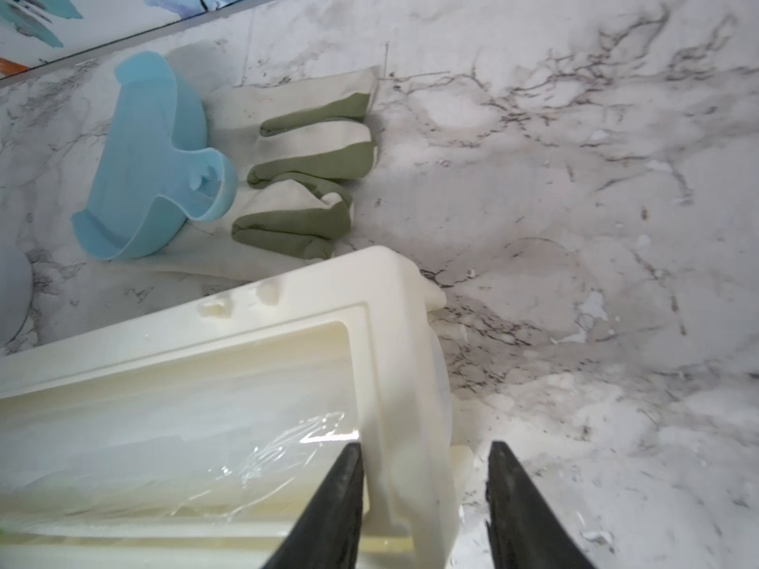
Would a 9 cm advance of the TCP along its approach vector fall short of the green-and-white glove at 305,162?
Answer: Yes.
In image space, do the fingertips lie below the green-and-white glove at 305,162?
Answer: Yes.
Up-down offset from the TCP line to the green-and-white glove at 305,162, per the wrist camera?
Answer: Up: 6.2 cm.
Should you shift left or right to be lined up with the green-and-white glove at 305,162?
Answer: Left.
